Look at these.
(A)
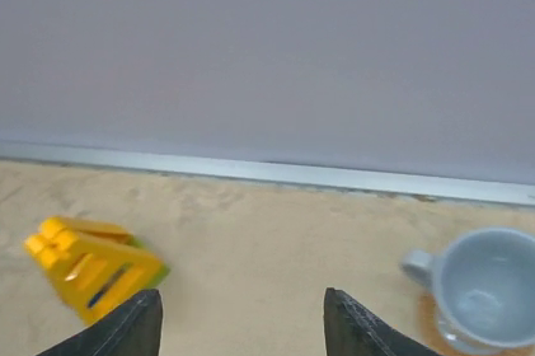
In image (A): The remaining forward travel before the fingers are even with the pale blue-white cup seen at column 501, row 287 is 14 centimetres.
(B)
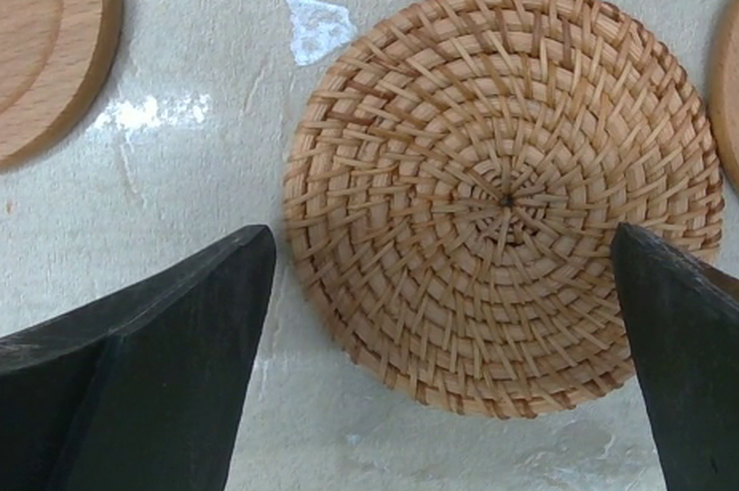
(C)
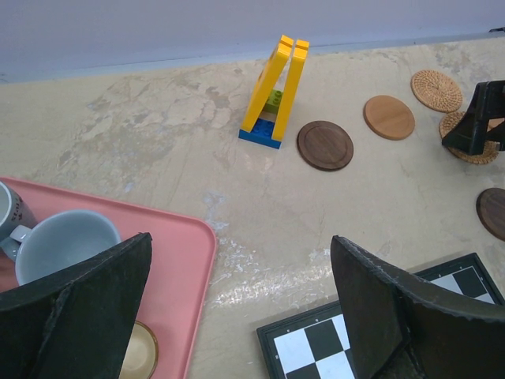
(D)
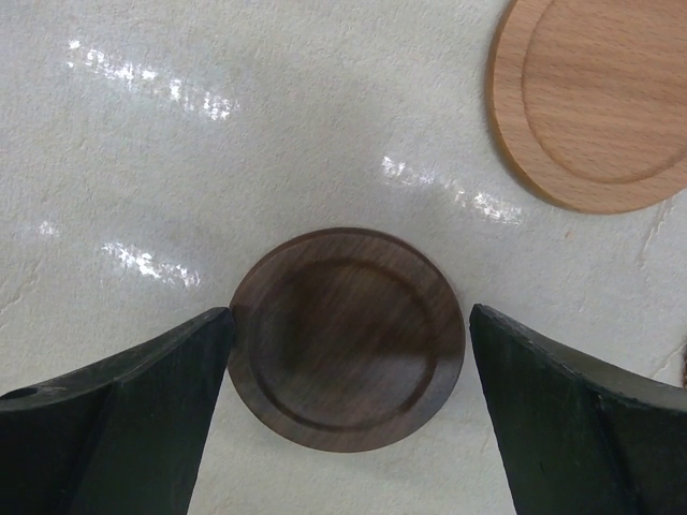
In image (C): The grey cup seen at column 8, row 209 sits 27 centimetres from the gripper's fingertips.
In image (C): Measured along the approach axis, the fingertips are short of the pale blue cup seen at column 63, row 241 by 9 centimetres.
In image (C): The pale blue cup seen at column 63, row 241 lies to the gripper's left.
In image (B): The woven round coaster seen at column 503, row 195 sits 2 centimetres from the gripper's fingertips.
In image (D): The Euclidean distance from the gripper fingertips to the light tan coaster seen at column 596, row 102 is 11 centimetres.
